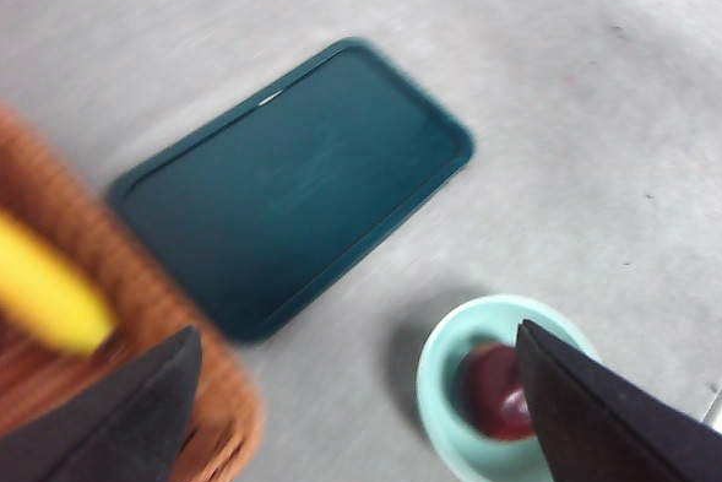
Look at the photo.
<question>Relative to the gripper, how far over to the left or right is the basket at 33,314 (millimetres)? Digits only. Count left as positive.</question>
<answer>+189</answer>
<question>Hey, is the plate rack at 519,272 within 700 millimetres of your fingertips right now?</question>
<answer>no plate rack in view</answer>
<question>Give a pixel on a plum, and its distance along the optical axis in millimetres.</question>
<answer>500,391, 342 millimetres</answer>
<question>how far is the tray at 291,188 off the gripper centerline, left or right (millimetres)? Digits only. Positive means left.</question>
<answer>+56</answer>
<question>Give the pixel coordinates of a banana.</question>
<answer>33,279</answer>
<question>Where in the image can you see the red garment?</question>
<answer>no red garment visible</answer>
